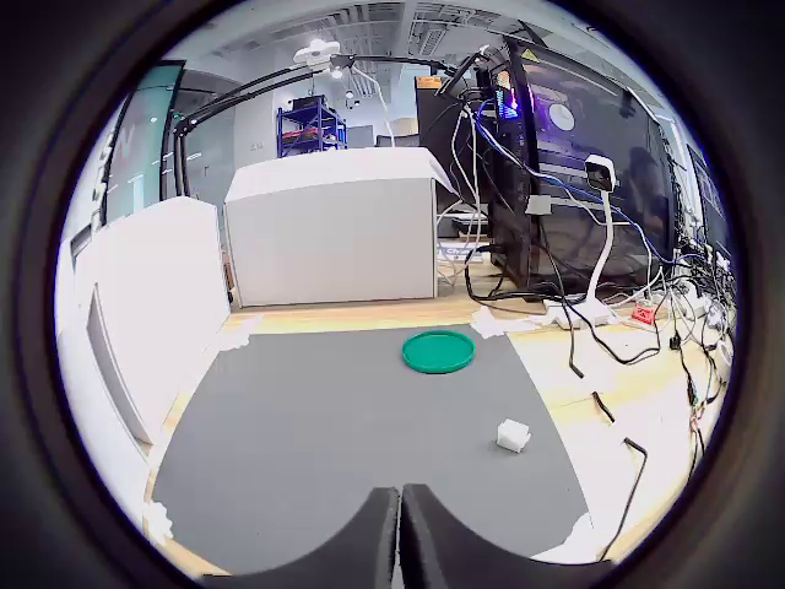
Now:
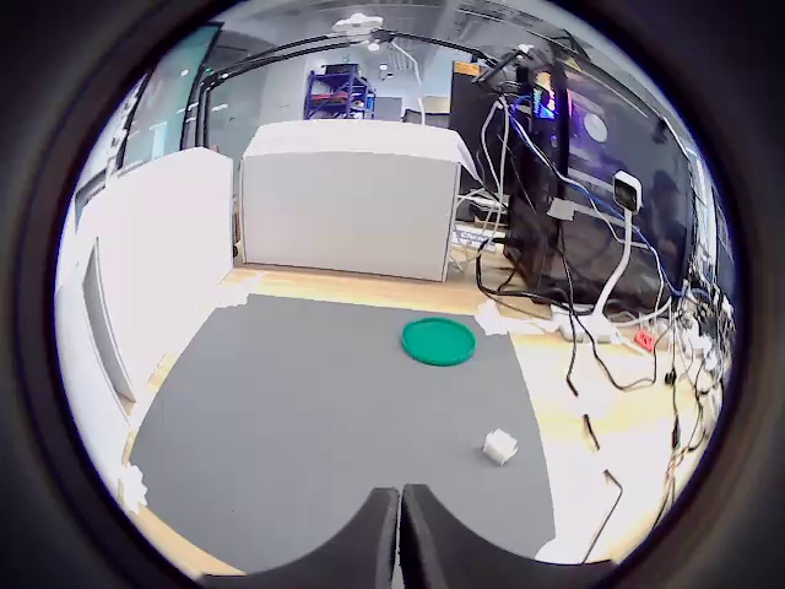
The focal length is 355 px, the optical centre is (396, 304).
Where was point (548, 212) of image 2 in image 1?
[526, 211]
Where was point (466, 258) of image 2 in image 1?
[454, 271]
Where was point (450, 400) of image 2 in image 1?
[458, 402]
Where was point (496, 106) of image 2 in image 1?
[461, 115]
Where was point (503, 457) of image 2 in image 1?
[518, 444]
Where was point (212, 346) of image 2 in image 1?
[222, 385]
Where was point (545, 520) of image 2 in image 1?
[573, 497]
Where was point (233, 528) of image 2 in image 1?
[262, 548]
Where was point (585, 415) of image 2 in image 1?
[594, 393]
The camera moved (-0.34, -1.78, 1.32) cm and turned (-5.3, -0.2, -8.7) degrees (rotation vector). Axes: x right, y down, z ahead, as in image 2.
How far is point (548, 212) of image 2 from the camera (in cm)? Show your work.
Same point in image 1: (526, 211)
Lens distortion: too large to triangulate
Depth by eye ≈ 43.6 cm
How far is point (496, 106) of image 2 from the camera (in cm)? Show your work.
Same point in image 1: (461, 115)
Lens distortion: too large to triangulate
Depth by eye ≈ 52.6 cm
